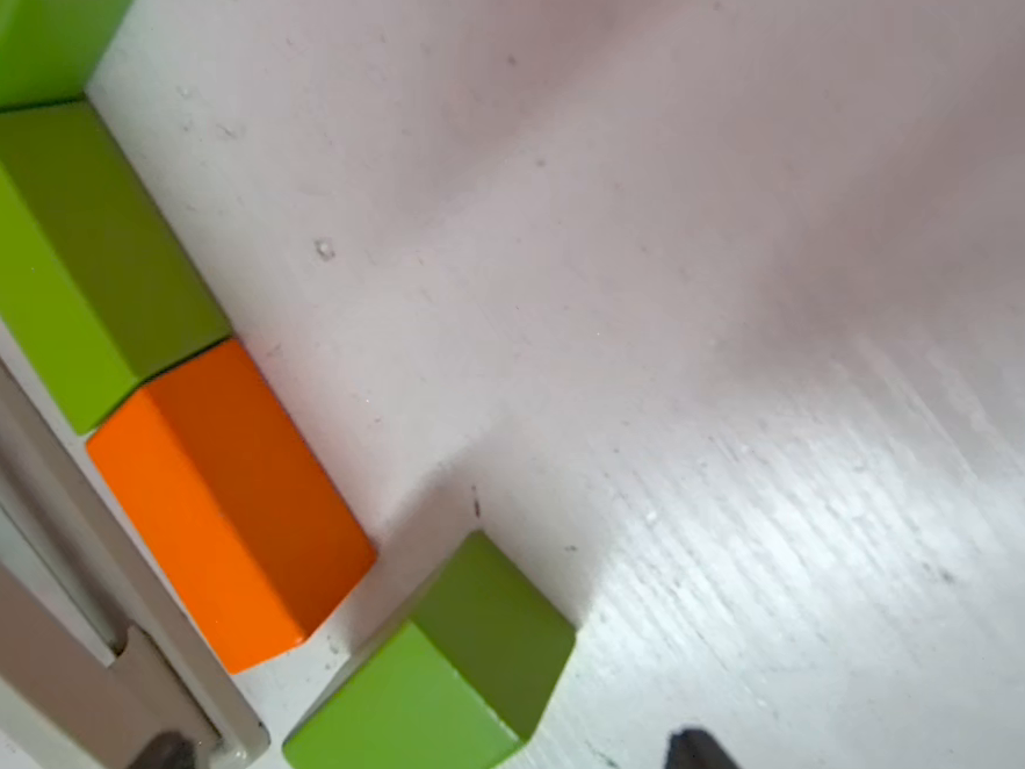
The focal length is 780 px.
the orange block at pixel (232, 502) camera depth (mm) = 162
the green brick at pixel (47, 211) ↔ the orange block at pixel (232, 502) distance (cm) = 6.7
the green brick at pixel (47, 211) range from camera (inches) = 6.3
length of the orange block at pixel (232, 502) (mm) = 59
